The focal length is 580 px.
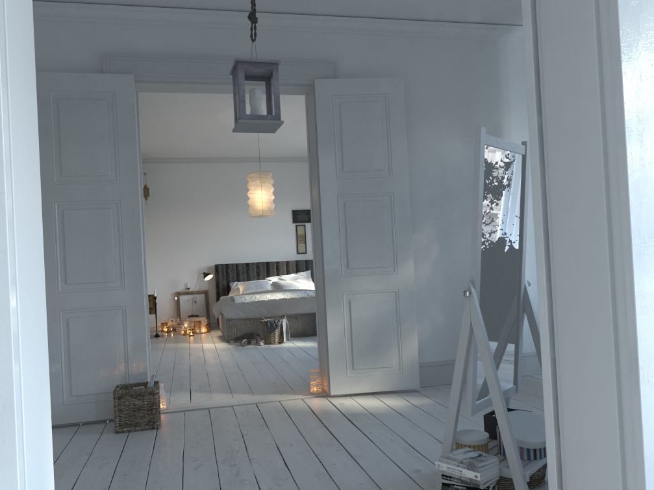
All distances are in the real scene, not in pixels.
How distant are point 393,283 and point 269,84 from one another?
1.91m

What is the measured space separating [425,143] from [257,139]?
4.27 meters

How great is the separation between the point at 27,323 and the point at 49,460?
332 mm

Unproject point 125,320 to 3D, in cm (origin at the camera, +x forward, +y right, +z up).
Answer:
(388, -136, -51)

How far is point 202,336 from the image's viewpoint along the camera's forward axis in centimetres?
840

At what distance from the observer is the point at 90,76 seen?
12.8 feet

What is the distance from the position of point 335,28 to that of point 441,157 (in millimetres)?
1277

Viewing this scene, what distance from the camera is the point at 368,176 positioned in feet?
14.0

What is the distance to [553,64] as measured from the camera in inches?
60.9

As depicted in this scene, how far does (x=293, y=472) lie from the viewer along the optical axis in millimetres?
2732

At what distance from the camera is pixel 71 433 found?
361cm

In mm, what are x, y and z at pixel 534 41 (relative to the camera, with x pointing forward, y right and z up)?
(1645, 588, 578)

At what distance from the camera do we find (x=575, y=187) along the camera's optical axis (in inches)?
58.3

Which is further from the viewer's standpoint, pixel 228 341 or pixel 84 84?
pixel 228 341

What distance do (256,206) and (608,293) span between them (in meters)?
5.76

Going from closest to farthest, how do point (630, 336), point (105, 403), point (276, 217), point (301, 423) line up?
1. point (630, 336)
2. point (301, 423)
3. point (105, 403)
4. point (276, 217)

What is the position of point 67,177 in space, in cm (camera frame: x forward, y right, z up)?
(383, -173, 45)

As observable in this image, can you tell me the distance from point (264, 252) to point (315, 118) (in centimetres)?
566

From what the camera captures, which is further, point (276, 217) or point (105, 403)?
point (276, 217)

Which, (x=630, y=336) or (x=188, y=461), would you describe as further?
(x=188, y=461)

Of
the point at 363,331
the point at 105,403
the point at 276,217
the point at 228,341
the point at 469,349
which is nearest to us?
the point at 469,349

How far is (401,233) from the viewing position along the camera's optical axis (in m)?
4.28

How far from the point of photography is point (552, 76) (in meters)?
1.56
